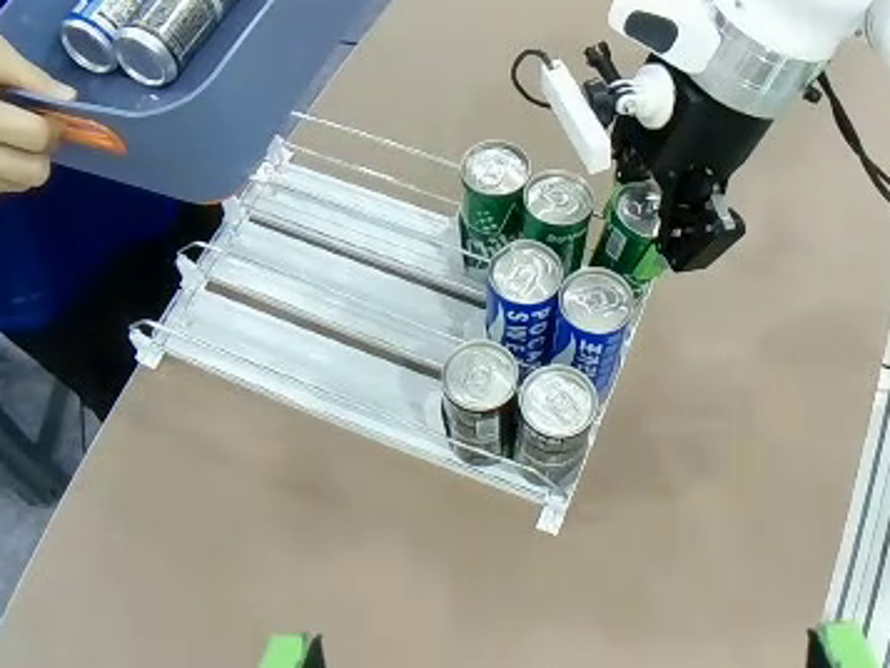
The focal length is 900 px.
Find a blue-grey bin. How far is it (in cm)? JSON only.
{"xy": [193, 135], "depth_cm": 45.2}
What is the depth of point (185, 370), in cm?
70.2
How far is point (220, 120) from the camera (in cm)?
45.6
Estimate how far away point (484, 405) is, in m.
0.582
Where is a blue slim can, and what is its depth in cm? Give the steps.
Pixel: (597, 297)
Edge pixels: (557, 321), (625, 339)
Span in pixels = √((625 - 557)² + (339 - 321)²) = 70 px
Physical span ≈ 4.7 cm
Depth = focal length × physical span / span in pixels = 900 × 4.7 / 70 = 60.4 cm
